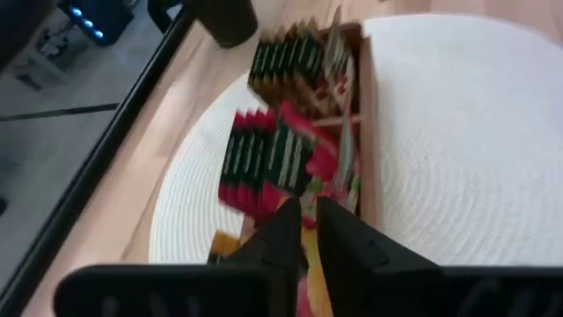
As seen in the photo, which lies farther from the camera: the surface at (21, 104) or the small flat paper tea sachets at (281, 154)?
The surface at (21, 104)
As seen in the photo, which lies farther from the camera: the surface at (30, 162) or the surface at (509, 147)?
The surface at (30, 162)
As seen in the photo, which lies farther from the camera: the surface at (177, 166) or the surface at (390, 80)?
The surface at (177, 166)
